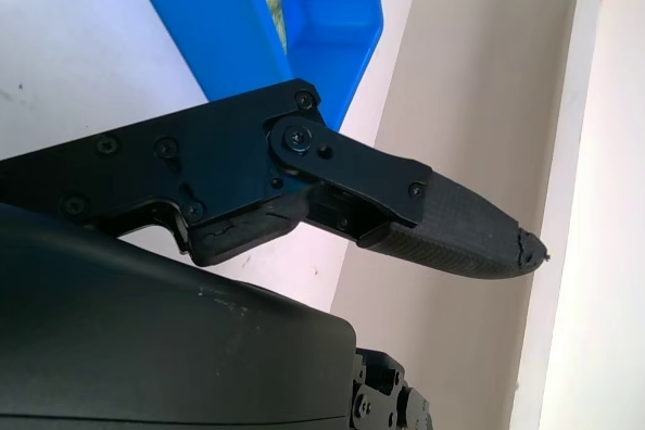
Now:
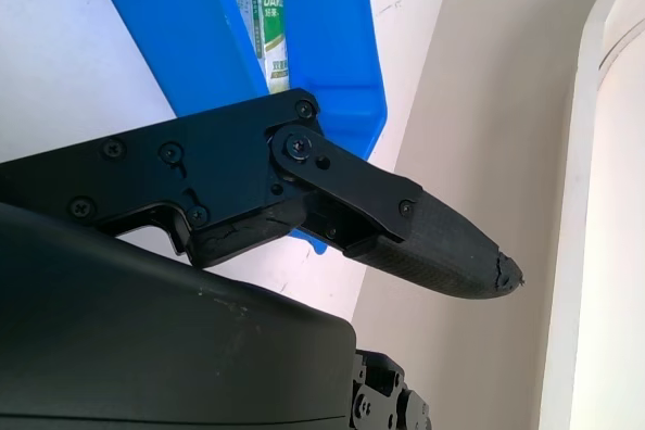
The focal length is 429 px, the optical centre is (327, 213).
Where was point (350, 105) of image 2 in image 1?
[345, 15]
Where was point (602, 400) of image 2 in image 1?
[578, 307]
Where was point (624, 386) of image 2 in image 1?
[600, 294]
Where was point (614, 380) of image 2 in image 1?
[590, 289]
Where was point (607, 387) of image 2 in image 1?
[584, 295]
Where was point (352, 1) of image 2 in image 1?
out of view
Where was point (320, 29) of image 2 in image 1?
out of view
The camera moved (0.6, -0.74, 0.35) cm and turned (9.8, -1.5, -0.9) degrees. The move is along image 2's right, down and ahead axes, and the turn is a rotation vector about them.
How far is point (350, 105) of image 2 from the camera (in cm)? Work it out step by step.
Same point in image 1: (345, 15)
Lens distortion: small
Without the rotation = (345, 15) rotated by (-9.8, 1.5, 0.9) degrees = (357, 98)
Parallax in x = 357 − 350 = 7 px, too small to triangulate
Depth by eye ≈ 34.0 cm
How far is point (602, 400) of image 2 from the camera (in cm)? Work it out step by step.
Same point in image 1: (578, 307)
Lens distortion: small
Without the rotation = (578, 307) rotated by (-9.8, 1.5, 0.9) degrees = (606, 394)
Parallax in y = 394 − 400 = -6 px, too small to triangulate
Depth by eye ≈ 52.8 cm
